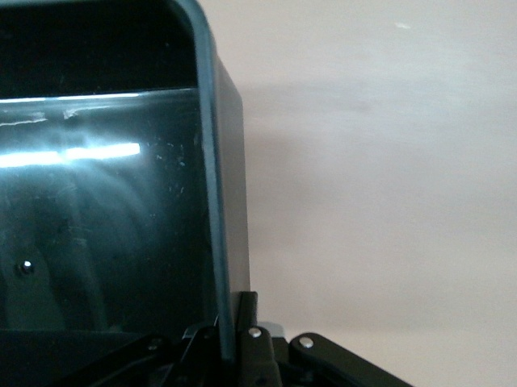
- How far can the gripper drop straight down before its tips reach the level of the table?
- Roughly 17.5 cm
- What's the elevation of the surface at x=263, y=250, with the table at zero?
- Roughly 0.0 cm
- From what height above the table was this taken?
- Roughly 32.1 cm
